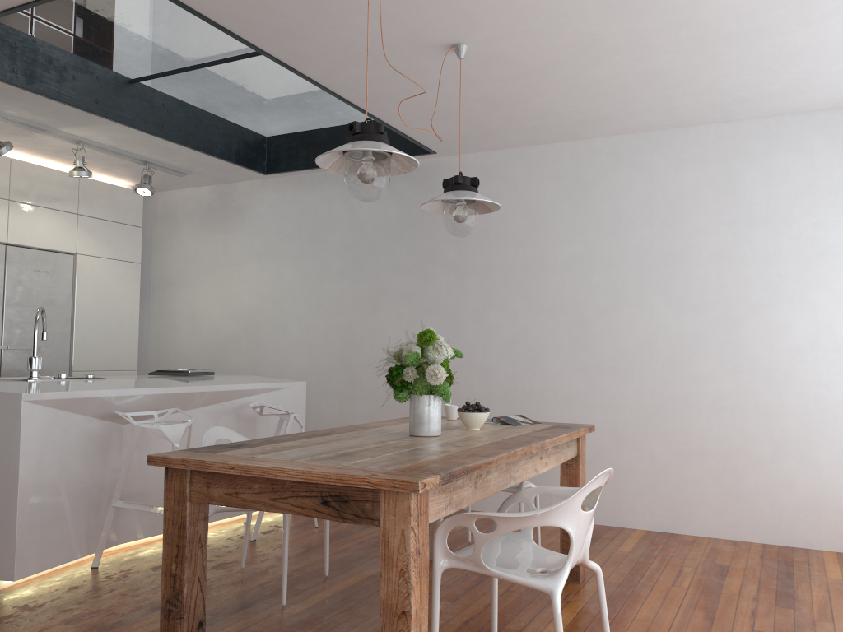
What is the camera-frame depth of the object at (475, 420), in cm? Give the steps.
Opposite edges: (457, 413), (489, 414)
True size across the line of sight ≈ 14.1 cm
Apparent size = √((489 − 457)² + (414 − 413)²) = 32 px
Focal length ≈ 730 px
Distance from the camera = focal length × true size / apparent size = 730 × 14.1 / 32 = 321.7 cm
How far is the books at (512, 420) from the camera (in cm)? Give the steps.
Opposite edges: (492, 422), (539, 422)
True size across the line of sight ≈ 23.4 cm
Apparent size = 539 − 492 = 47 px
Distance from the camera = focal length × true size / apparent size = 730 × 23.4 / 47 = 363.4 cm
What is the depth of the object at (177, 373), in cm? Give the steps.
Opposite edges: (148, 372), (214, 372)
True size across the line of sight ≈ 45.4 cm
Apparent size = 214 − 148 = 66 px
Distance from the camera = focal length × true size / apparent size = 730 × 45.4 / 66 = 502.2 cm
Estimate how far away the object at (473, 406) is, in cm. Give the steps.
Opposite edges: (458, 408), (489, 409)
True size across the line of sight ≈ 13.8 cm
Apparent size = √((489 − 458)² + (409 − 408)²) = 31 px
Distance from the camera = focal length × true size / apparent size = 730 × 13.8 / 31 = 325.0 cm
